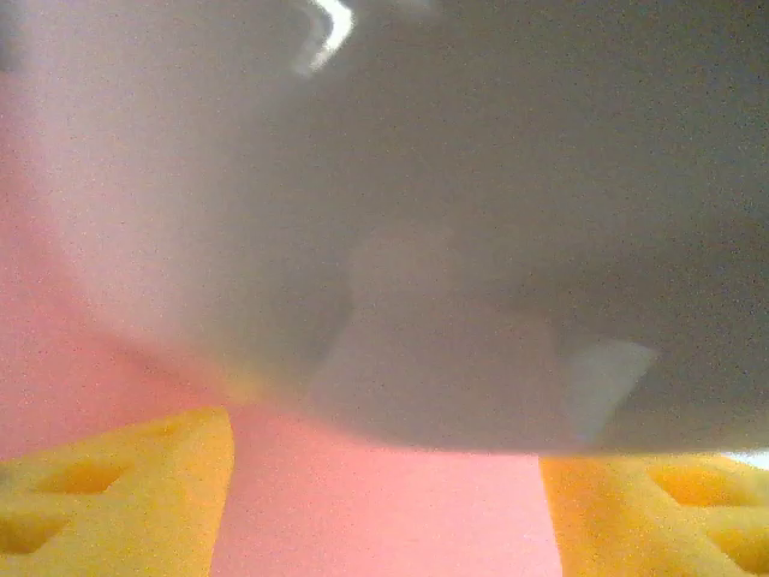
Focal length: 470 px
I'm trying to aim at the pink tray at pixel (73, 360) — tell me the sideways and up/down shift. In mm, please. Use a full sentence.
To center the pink tray at pixel (73, 360) on the tool axis, the gripper moves 61 millimeters to the left and 16 millimeters up.

